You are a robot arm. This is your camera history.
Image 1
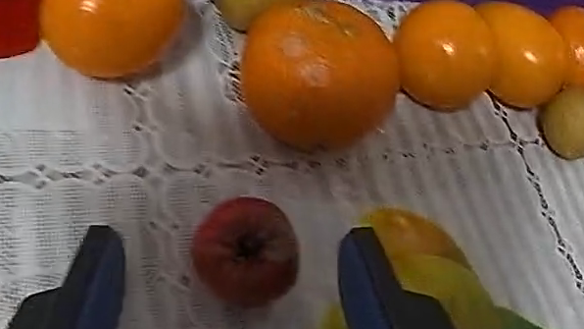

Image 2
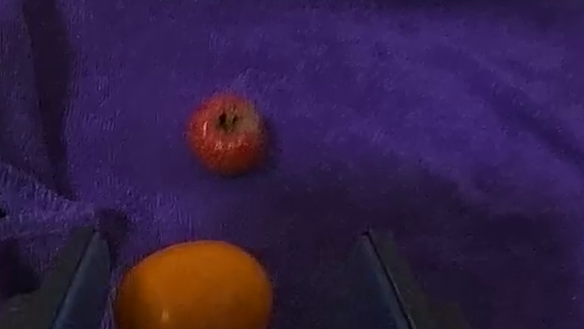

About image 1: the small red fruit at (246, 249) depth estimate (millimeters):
118
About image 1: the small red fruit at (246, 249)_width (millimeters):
23
